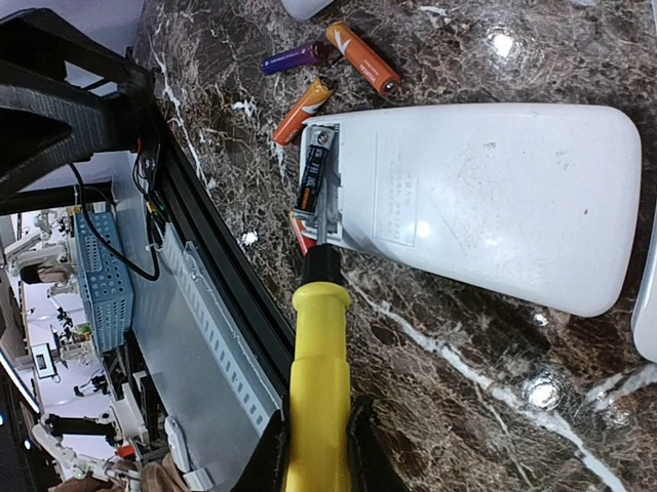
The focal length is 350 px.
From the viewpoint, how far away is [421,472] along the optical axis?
0.143 m

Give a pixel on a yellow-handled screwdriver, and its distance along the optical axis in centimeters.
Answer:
(319,390), 8.6 centimeters

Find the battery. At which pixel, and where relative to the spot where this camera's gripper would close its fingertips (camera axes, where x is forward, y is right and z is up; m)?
(311, 173), offset (0.046, -0.003, 0.081)

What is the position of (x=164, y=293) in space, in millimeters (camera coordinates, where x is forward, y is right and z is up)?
(396, -187, -57)

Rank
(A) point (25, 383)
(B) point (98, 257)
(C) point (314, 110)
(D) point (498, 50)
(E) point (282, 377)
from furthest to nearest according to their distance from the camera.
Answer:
(A) point (25, 383) → (B) point (98, 257) → (E) point (282, 377) → (C) point (314, 110) → (D) point (498, 50)

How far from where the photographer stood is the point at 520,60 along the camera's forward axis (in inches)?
3.46

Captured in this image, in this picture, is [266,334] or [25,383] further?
[25,383]

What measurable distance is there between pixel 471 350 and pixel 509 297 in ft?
0.086

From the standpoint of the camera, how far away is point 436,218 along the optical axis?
0.103 metres

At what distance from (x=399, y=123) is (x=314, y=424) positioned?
9.3cm

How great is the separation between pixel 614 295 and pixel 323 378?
80 millimetres

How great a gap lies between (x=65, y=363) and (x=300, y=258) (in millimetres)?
3541

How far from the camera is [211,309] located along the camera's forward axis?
0.285 m

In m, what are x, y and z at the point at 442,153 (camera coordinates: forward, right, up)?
(0.098, 0.037, 0.028)

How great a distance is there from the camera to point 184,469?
1.693 ft

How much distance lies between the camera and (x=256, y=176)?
208 millimetres

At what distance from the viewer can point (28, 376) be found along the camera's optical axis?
2371 millimetres

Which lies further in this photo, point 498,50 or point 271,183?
point 271,183

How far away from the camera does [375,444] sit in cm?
6.9
